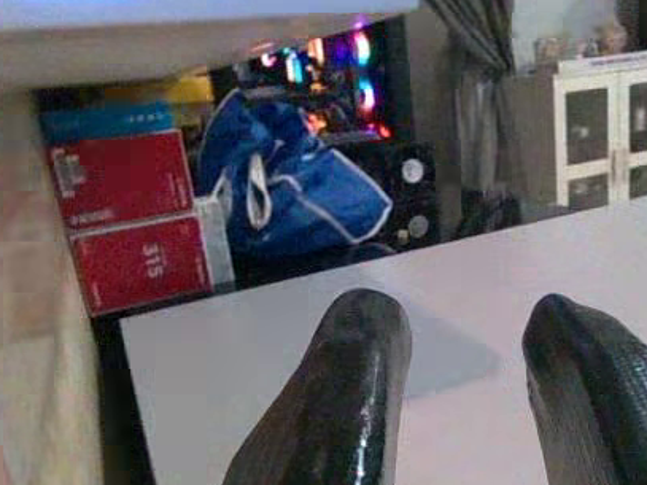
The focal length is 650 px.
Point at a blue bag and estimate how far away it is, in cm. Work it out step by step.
Position in the image: (302, 196)
Endpoints: (208, 126), (336, 245)
Size in the image = √((336 - 208)² + (245 - 126)²) = 175 px
Actual size ≈ 24.2 cm
Distance = focal length · actual size / size in the image = 650 · 24.2 / 175 = 89.9 cm
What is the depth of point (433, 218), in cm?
120.7
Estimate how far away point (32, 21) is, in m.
0.219
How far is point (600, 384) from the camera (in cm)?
7.2
